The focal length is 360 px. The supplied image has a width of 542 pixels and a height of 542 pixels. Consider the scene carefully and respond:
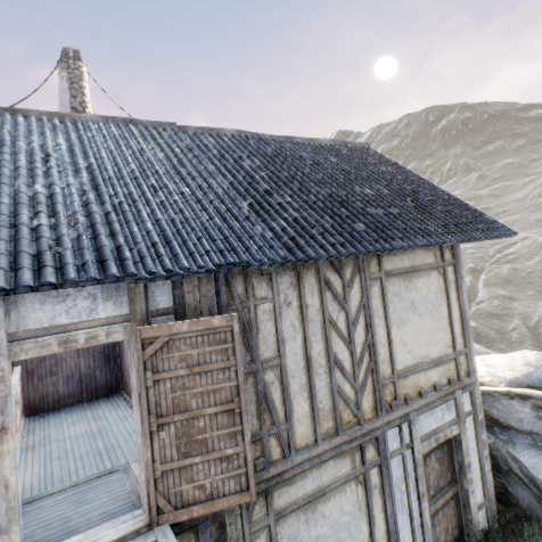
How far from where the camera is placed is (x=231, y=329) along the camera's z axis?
14.6 feet

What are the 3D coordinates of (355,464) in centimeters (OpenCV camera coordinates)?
(129, 297, 607)

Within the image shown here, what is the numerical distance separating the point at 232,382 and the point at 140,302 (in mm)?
1451

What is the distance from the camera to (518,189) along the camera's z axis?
63.5m

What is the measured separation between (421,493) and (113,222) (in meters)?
6.74

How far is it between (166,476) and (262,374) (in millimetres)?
1649

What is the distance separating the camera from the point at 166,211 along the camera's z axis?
4.70 meters

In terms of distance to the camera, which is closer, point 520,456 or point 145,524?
point 145,524

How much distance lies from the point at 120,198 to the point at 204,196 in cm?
126

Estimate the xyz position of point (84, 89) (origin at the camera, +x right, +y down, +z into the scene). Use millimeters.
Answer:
(-5174, -5041, 9355)

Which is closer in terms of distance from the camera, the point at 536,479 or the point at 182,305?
the point at 182,305

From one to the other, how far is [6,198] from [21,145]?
1.59 m

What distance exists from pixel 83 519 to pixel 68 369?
4.57m

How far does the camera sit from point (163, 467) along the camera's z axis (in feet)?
13.9

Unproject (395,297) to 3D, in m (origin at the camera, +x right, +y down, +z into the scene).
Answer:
(2.19, 0.44, 6.73)

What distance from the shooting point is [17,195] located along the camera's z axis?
13.3 ft

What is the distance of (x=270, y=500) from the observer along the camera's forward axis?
16.9 feet

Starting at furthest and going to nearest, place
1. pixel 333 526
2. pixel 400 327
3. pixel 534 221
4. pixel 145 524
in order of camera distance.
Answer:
pixel 534 221, pixel 400 327, pixel 333 526, pixel 145 524

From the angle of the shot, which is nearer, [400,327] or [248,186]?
[248,186]

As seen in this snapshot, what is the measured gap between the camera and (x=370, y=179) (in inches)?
327

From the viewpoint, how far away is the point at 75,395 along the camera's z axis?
8.52 metres

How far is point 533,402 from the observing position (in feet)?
27.8

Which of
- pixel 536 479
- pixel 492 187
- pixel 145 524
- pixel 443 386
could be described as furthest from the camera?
pixel 492 187
